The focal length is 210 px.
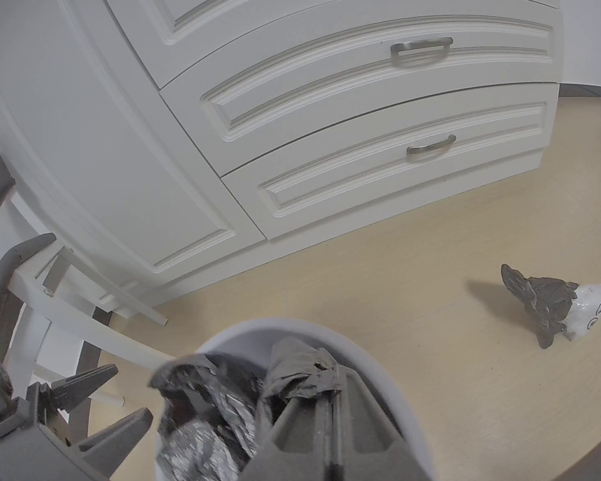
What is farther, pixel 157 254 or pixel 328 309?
pixel 157 254

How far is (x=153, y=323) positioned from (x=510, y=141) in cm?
116.2

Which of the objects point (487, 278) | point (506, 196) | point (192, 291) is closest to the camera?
point (487, 278)

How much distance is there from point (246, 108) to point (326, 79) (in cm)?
13.0

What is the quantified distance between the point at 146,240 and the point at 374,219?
56.2 centimetres

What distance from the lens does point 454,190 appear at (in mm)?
442

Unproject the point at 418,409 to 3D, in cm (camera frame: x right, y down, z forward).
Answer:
(17.1, 25.1, 22.9)

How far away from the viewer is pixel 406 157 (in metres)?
0.38

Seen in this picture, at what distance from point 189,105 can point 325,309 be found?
17.26 inches

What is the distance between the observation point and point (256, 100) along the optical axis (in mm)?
300

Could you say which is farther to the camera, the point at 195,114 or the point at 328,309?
the point at 328,309

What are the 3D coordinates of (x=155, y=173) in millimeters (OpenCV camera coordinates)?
(-277, -130, 364)

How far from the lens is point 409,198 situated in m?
0.46

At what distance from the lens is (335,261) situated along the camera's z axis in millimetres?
485

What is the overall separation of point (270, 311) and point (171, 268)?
0.31 m

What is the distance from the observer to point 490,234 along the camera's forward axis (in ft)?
1.14

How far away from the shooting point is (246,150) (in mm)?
358

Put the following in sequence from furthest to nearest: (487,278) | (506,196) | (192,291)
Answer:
1. (192,291)
2. (506,196)
3. (487,278)

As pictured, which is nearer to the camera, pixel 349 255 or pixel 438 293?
pixel 438 293

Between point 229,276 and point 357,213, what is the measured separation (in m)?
0.40

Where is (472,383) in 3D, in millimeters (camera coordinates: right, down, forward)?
(253, 213, 213)

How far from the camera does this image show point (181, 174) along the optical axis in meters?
0.37

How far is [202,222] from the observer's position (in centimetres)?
45.6
